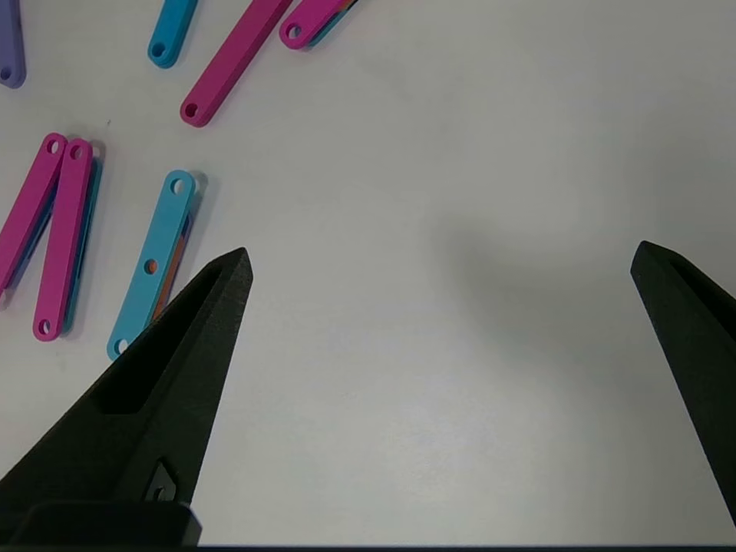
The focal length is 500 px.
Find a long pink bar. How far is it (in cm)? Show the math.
Position in the image: (77, 158)
Edge pixels: (46, 340), (81, 139)
Apparent size = sqrt((81 - 46)^2 + (340 - 139)^2) = 204 px
True size ≈ 12.9 cm
Distance = focal length * true size / apparent size = 500 * 12.9 / 204 = 31.6 cm
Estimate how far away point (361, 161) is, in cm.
27.9
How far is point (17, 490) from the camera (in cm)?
6.5
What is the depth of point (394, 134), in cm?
27.5
